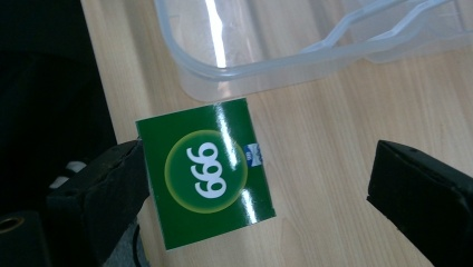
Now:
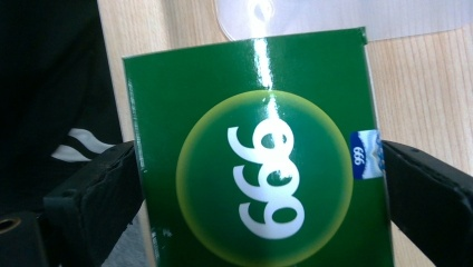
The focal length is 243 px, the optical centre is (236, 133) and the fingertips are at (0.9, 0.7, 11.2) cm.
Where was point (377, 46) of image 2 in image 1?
[279, 90]
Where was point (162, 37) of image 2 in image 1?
[144, 95]
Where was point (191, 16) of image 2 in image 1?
[161, 81]
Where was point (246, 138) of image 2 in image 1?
[195, 152]
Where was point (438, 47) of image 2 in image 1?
[316, 88]
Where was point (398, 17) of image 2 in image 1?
[289, 72]
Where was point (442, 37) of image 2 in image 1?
[317, 82]
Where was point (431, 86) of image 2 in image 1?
[314, 112]
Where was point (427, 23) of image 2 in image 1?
[307, 75]
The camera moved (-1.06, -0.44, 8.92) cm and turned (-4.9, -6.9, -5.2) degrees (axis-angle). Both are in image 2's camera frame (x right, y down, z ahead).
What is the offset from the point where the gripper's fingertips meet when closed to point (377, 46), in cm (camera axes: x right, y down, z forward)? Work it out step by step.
Same point in image 1: (279, 90)
Lens distortion: small
With the camera's turn undone = (279, 90) rotated by (4.9, 6.9, 5.2) degrees = (316, 72)
Parallax in x = 316 - 377 = -61 px
Pixels from centre = 316 - 236 = 80 px
Depth = (focal length × move right - pixels from centre × move ahead) / parallax = (243 × (-1.06) - 80 × 8.92) / (-61) = (-257.58 - 713.6) / (-61) = -971.18 / (-61) = 15.9 cm
Right of the camera = (x - centre x) × depth / focal length = (377 - 236) × 15.9 / 243 = 9.2 cm
Down from the camera = (y - centre y) × depth / focal length = (46 - 133) × 15.9 / 243 = -5.7 cm
From the fingertips = (right, down, depth) - fingertips = (9.2, -5.7, 15.9) - (0.9, 0.7, 11.2) = (8.3, -6.4, 4.7) cm
Between the fingers? no
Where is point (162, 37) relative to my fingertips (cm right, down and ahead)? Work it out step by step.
Same point in image 1: (144, 95)
Lens distortion: small
With the camera's turn undone = (144, 95) rotated by (4.9, 6.9, 5.2) degrees = (179, 68)
Parallax in y = 68 - 37 = 31 px
Pixels from centre = 68 - 133 = -65 px
Depth = (focal length × move down - pixels from centre × move ahead) / parallax = (243 × (-0.44) - (-65) × 8.92) / 31 = (-106.92 - (-579.8)) / 31 = 472.88 / 31 = 15.3 cm
Right of the camera = (x - centre x) × depth / focal length = (162 - 236) × 15.3 / 243 = -4.7 cm
Down from the camera = (y - centre y) × depth / focal length = (37 - 133) × 15.3 / 243 = -6.0 cm
From the fingertips = (right, down, depth) - fingertips = (-4.7, -6.0, 15.3) - (0.9, 0.7, 11.2) = (-5.6, -6.7, 4.1) cm
Between the fingers? no
